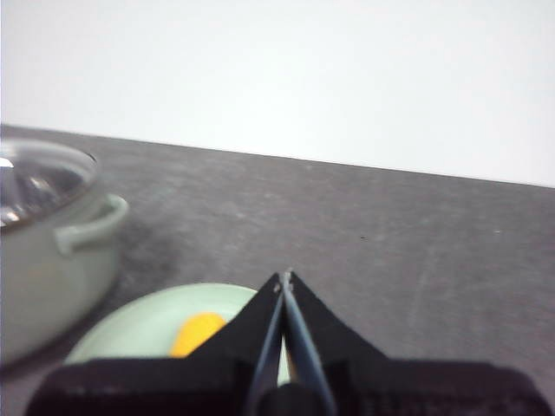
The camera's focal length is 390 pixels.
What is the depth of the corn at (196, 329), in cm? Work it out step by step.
True size ≈ 4.9 cm
Edge pixels: (170, 352), (216, 313)
Size in the image = √((216 − 170)² + (352 − 313)²) = 60 px
Distance from the camera = focal length × true size ÷ size in the image = 390 × 4.9 ÷ 60 = 31.9 cm
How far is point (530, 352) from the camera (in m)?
0.370
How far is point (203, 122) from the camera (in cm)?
85.6
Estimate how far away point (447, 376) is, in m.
0.055
